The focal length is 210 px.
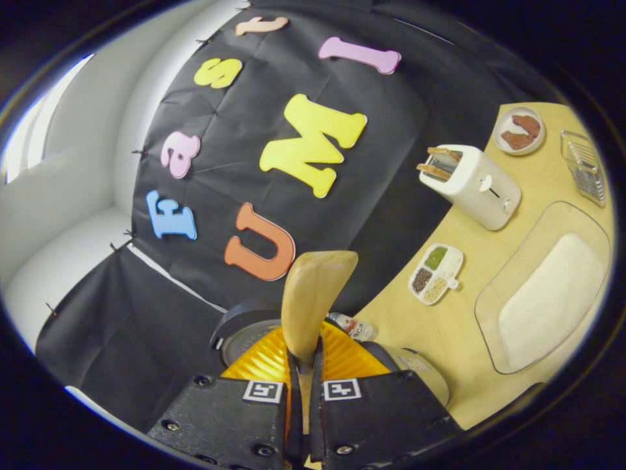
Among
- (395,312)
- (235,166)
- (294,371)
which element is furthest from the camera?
(235,166)

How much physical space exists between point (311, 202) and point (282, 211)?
0.114 meters

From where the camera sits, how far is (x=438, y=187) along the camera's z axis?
1.312 ft

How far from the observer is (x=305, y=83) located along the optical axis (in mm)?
570

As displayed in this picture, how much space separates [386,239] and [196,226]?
2.594ft

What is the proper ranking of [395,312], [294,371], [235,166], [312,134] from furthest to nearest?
[235,166], [312,134], [395,312], [294,371]

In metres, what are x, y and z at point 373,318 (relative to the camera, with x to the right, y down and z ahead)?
(0.217, 0.325, 0.653)

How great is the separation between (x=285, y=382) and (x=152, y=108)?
4.578ft

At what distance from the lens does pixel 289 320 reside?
3.80 inches

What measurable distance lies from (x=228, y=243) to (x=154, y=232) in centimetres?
50.7

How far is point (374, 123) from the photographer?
57.8cm

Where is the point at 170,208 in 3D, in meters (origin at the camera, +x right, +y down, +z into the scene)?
(-0.684, -0.151, 0.833)

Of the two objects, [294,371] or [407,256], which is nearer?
[294,371]

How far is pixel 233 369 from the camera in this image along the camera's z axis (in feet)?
0.243

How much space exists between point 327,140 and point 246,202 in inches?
15.71

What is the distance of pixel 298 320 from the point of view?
96 millimetres

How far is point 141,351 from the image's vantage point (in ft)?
2.115

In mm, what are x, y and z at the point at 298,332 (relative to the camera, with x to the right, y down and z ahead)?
(-6, 57, 97)

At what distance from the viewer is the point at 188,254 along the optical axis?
878 millimetres

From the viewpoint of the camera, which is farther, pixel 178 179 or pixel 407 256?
pixel 178 179

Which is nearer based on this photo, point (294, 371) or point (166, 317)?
point (294, 371)

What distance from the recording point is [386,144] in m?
0.597

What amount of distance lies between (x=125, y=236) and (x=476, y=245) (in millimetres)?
1686
